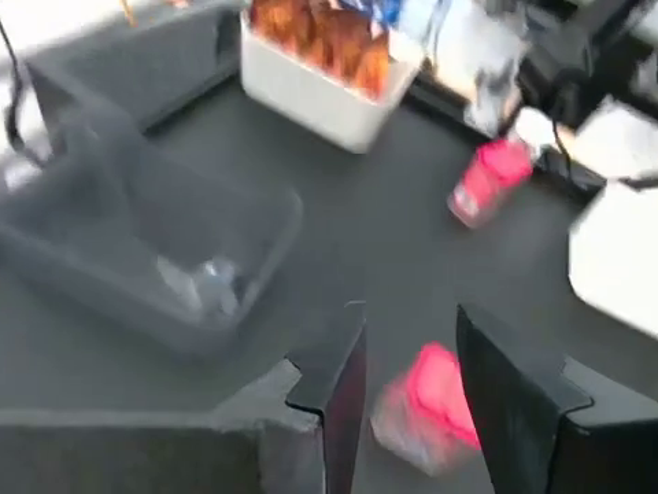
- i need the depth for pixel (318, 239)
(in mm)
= 462
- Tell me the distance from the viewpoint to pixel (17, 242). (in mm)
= 295
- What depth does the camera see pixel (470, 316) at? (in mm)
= 94
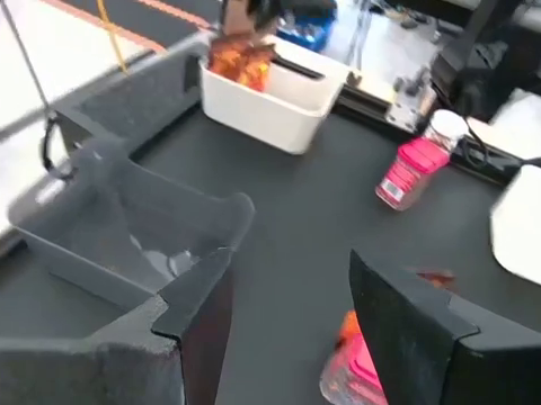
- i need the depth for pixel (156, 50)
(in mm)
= 2384
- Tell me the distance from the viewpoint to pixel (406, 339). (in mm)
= 74
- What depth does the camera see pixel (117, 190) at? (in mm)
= 428
